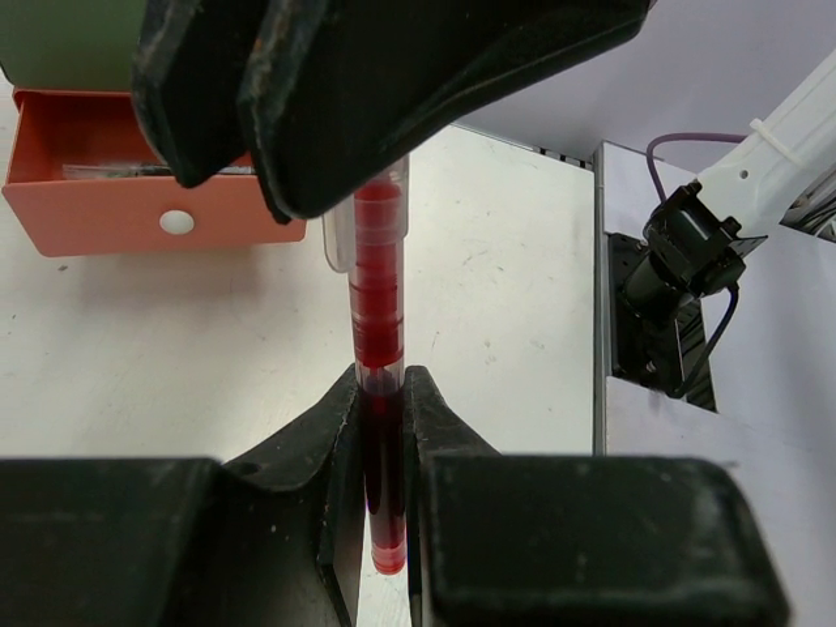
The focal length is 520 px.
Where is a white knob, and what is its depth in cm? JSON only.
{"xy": [175, 221], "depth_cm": 34.7}
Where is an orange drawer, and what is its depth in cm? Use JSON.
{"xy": [94, 216], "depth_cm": 33.0}
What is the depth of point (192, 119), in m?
0.063
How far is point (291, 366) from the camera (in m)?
0.426
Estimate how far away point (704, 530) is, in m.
0.032
